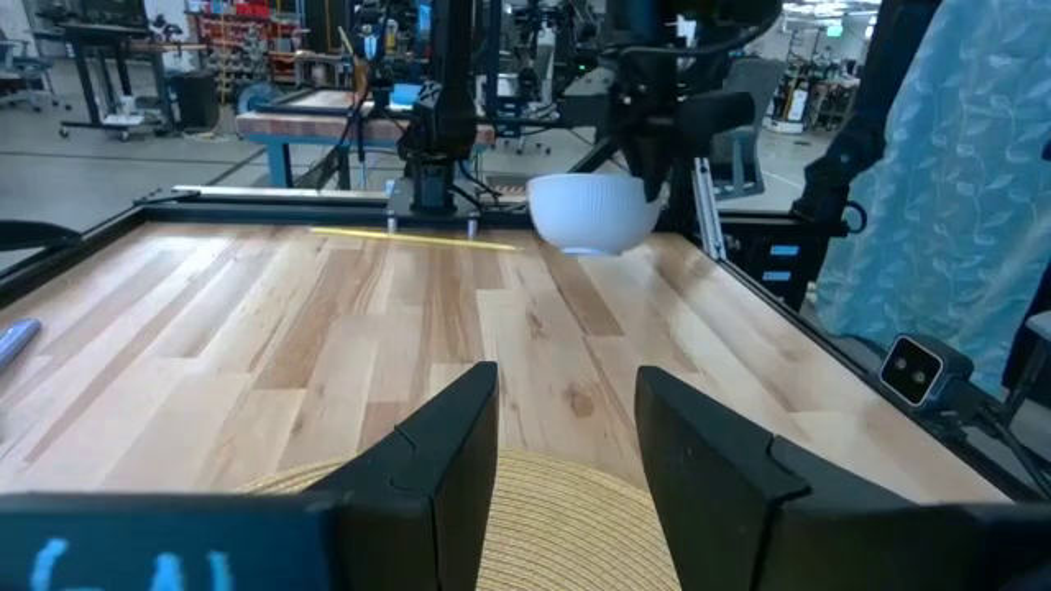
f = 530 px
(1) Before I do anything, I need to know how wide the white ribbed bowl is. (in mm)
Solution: 80 millimeters.
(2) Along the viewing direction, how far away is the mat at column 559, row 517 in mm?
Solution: 303 millimeters.
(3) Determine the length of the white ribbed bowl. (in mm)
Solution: 129 millimeters.
